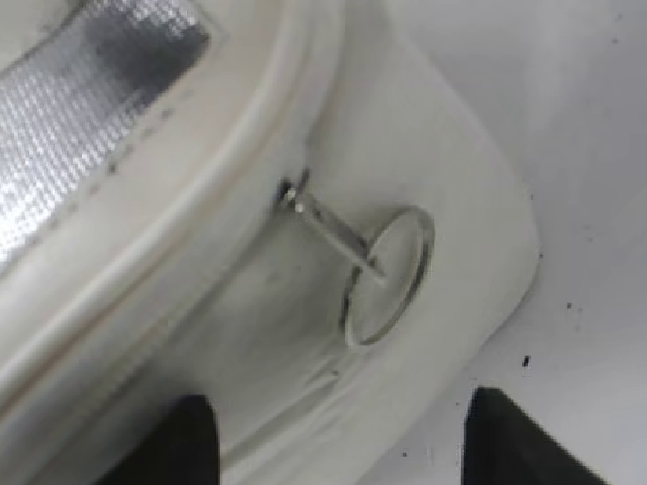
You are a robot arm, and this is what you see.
end-effector offset to the bag seen at x=125, y=245:
27 mm to the left; 45 mm up; 18 mm back
